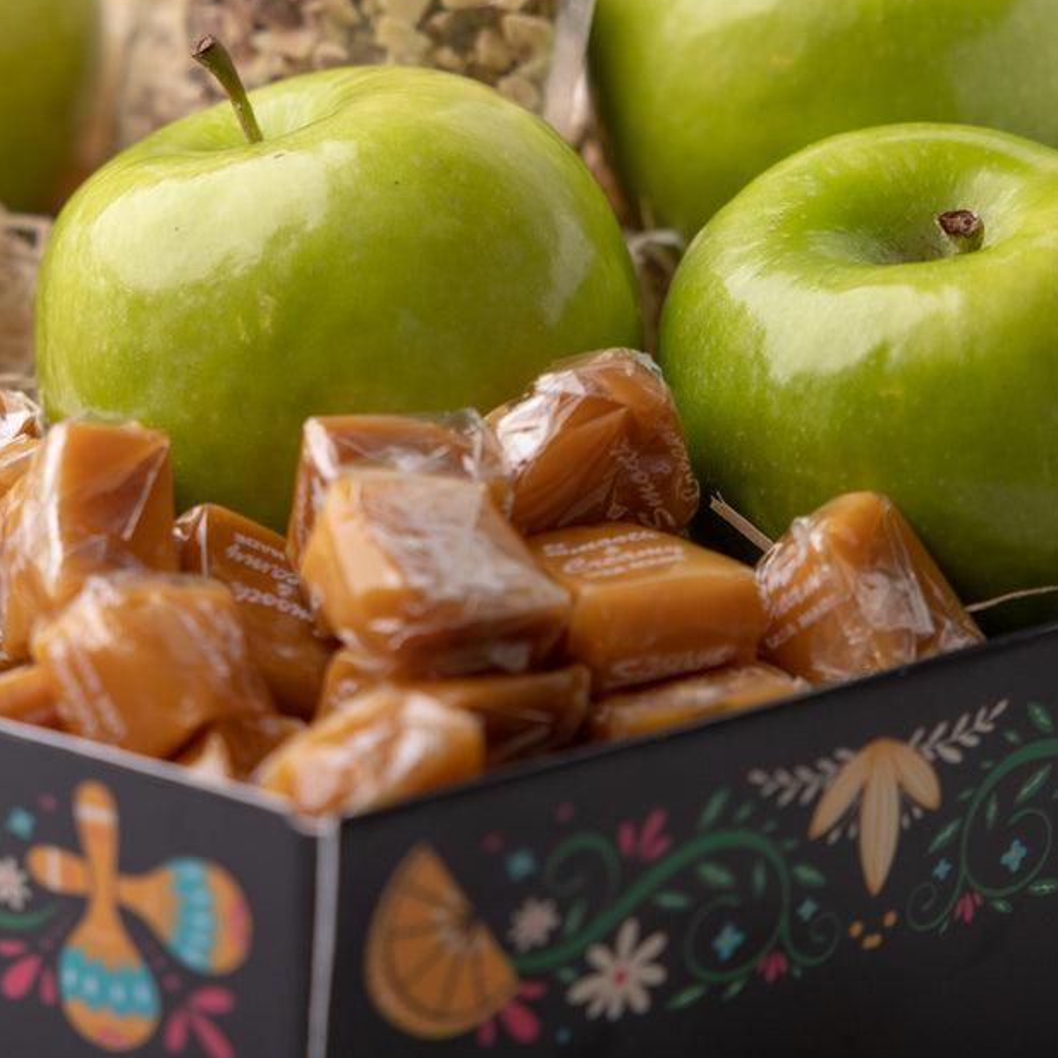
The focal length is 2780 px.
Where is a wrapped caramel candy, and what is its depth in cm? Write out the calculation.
Location: (428, 576)
Edge pixels: (316, 519), (559, 636)
Size in pixels = √((559 − 316)² + (636 − 519)²) = 270 px
True size ≈ 2.9 cm
Depth = focal length × true size ÷ size in pixels = 2780 × 2.9 ÷ 270 = 29.9 cm
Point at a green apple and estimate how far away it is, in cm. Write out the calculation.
Location: (325, 273)
Edge pixels: (35, 337), (610, 205)
Size in pixels = √((610 − 35)² + (337 − 205)²) = 590 px
True size ≈ 7.3 cm
Depth = focal length × true size ÷ size in pixels = 2780 × 7.3 ÷ 590 = 34.4 cm
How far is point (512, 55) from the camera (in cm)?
39.9
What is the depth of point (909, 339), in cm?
32.6
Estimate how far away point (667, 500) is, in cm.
33.6
